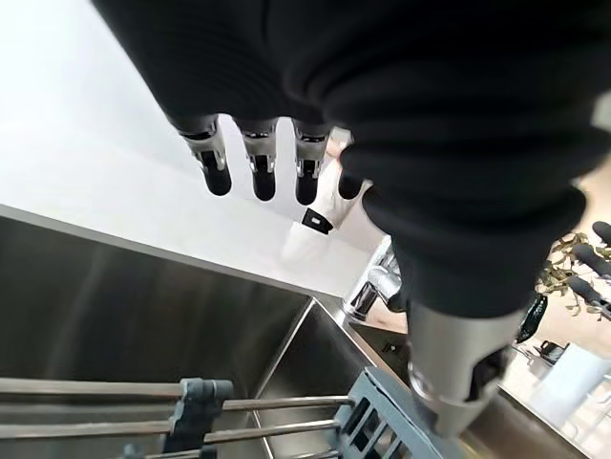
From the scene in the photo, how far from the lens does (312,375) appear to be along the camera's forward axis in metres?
0.385

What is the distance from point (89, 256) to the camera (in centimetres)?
26.8

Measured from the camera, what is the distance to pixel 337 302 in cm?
44.2

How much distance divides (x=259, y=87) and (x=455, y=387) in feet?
0.284

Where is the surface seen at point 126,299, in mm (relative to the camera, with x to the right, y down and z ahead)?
(-180, 51, 293)

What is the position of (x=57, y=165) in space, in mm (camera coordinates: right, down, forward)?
(-392, -129, 463)

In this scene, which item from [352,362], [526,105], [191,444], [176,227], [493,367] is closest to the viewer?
[526,105]

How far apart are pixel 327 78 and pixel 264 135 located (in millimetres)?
100

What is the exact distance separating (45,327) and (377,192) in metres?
0.326

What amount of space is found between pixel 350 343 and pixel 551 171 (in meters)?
0.348

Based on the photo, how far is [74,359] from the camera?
277mm

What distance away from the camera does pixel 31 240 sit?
9.53 inches

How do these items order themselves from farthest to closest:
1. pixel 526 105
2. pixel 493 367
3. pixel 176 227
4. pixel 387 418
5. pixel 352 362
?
pixel 176 227 → pixel 352 362 → pixel 387 418 → pixel 493 367 → pixel 526 105

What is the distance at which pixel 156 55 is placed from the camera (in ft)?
0.223

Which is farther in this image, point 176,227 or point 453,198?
point 176,227

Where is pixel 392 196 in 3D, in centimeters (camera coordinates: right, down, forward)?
(1.6, -1.0, 5.5)

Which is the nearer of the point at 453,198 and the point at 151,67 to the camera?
the point at 453,198

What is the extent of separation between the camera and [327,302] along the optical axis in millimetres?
431

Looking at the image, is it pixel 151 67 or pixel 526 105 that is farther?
pixel 151 67

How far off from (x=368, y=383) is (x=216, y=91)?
0.908ft

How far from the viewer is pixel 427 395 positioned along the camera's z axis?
0.232ft

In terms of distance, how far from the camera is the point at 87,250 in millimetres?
267
